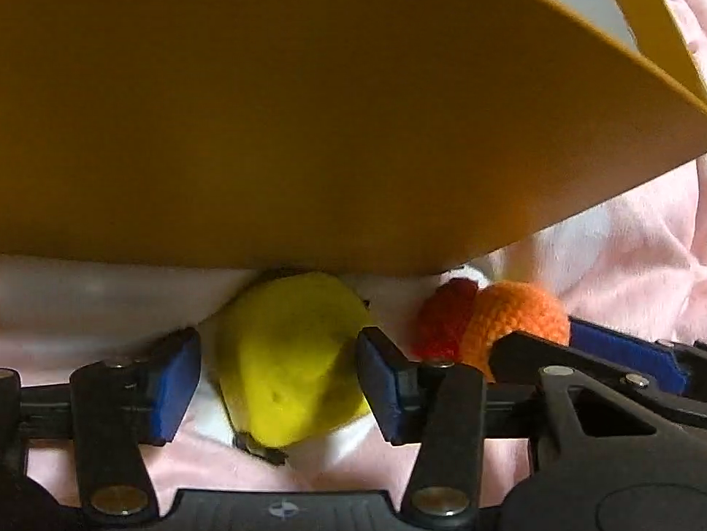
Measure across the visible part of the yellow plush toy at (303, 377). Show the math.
Physical span: about 4.6 cm
Endpoints: (265, 280), (326, 435)
Span in pixels = sqrt((326 - 265)^2 + (435 - 280)^2) = 167 px
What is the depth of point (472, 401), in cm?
8.6
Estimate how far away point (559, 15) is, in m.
0.063
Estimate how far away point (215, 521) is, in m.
0.058
